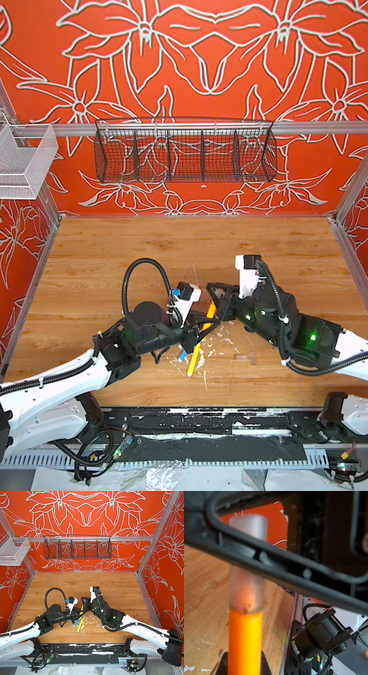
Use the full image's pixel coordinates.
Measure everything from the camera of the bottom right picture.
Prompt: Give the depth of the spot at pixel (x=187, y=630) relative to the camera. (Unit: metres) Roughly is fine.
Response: 0.28

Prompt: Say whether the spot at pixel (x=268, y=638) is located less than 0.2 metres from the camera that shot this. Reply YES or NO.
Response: NO.

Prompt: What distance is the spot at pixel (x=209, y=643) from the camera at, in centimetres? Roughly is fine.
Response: 29

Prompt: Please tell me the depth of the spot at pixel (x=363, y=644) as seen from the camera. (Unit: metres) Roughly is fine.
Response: 0.74

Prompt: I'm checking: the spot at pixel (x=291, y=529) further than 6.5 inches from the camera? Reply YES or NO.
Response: NO.

